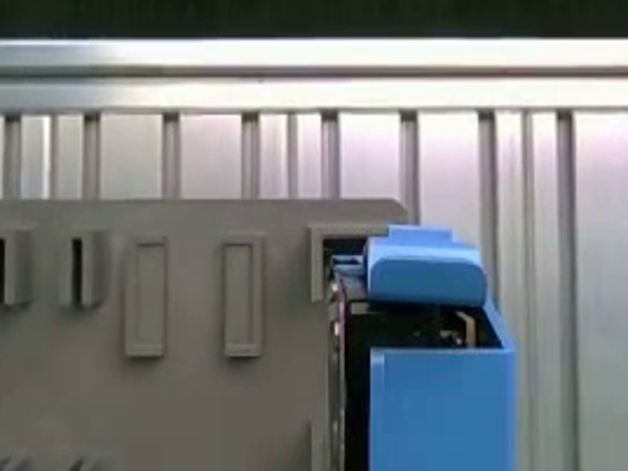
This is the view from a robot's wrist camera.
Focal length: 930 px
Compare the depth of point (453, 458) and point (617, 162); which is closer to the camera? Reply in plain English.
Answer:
I'd say point (453, 458).
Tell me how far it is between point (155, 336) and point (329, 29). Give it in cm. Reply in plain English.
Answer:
I'd say 87.6 centimeters.
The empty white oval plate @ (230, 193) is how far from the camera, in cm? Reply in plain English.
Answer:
I can't answer that: there isn't an empty white oval plate in the photo.
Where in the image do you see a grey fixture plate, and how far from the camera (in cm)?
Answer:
(165, 404), 45.3 centimeters
